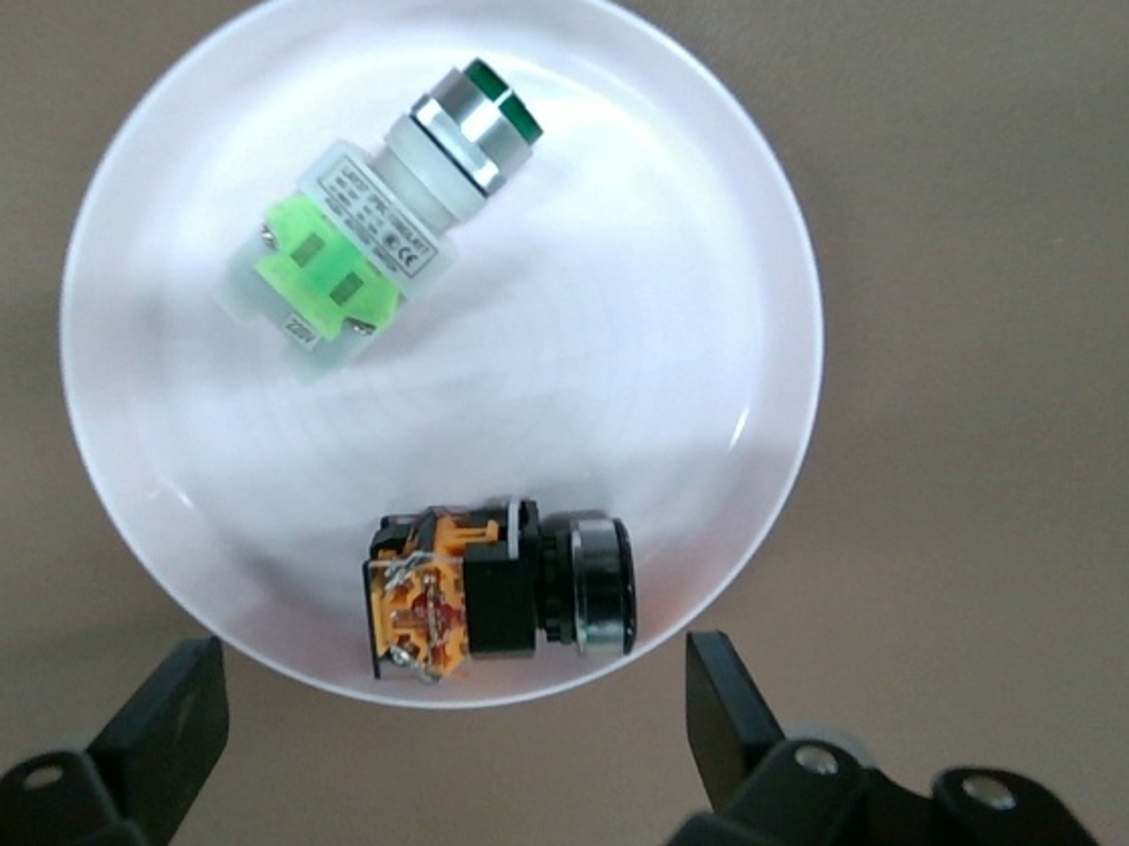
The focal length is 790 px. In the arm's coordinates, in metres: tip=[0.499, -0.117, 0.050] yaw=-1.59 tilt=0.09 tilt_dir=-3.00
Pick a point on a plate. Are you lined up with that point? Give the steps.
Plate: at (612, 355)
Going straight down, the gripper lands at: (459, 584)
Gap right in the image ≈ 0.041 m
Gap up in the image ≈ 0.051 m
Image right, in the arm's axes = (cos(yaw), sin(yaw)) = (cos(-1.59), sin(-1.59)) = (-0.019, -1.000)
Image up, in the arm's axes = (-sin(yaw), cos(yaw)) = (1.000, -0.019)
Move = gap right × image right + gap up × image up = 0.041 × (-0.019, -1.000) + 0.051 × (1.000, -0.019) = (0.050, -0.042) m
New position = tip + move = (0.499, -0.117) + (0.050, -0.042) = (0.549, -0.159) m
Length of the move = √(0.050² + (-0.042)²) = 0.065 m
Lined up (within 0.02 m)? 0.065 ≥ 0.02, so no
